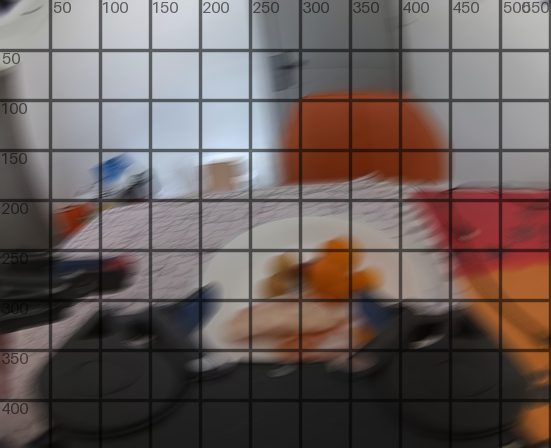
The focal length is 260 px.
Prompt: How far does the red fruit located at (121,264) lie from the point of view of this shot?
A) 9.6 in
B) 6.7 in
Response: B

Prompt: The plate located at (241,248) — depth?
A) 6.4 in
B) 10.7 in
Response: B

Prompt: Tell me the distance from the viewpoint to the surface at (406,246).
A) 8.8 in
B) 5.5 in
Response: A

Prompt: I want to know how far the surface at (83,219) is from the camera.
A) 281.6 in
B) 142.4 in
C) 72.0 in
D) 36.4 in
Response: C

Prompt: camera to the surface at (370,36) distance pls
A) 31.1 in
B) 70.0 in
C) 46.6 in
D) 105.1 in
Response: C

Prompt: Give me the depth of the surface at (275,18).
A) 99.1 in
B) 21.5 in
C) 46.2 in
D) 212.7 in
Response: C

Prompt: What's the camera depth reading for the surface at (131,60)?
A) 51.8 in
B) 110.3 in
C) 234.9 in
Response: A

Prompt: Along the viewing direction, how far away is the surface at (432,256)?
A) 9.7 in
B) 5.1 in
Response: A

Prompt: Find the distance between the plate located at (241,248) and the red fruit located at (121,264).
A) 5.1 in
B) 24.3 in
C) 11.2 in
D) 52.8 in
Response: A

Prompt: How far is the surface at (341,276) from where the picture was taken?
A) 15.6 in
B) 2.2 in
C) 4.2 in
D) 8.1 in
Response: D

